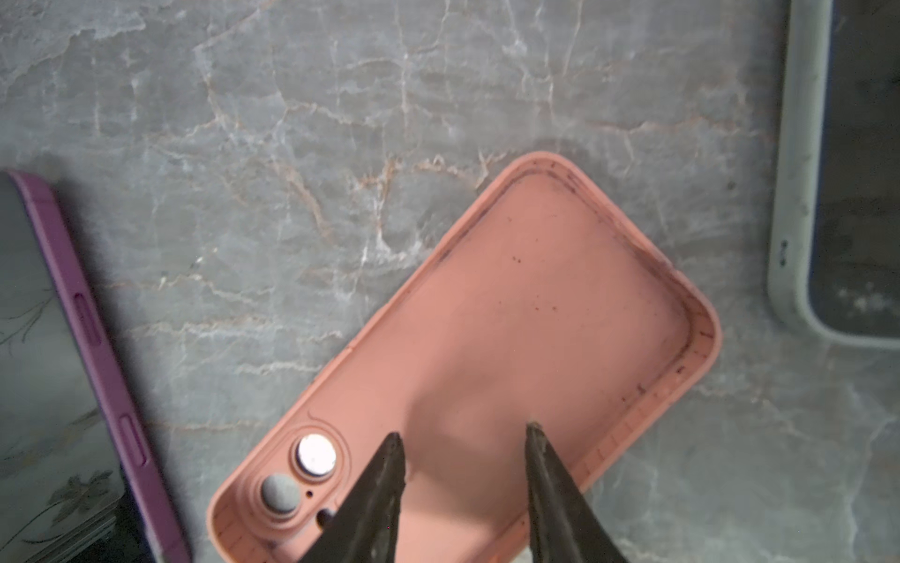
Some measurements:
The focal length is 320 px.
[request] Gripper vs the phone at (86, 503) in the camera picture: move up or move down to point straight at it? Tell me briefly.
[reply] Down, as the camera sees it.
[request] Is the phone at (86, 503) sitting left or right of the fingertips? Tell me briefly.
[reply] Easy: left.
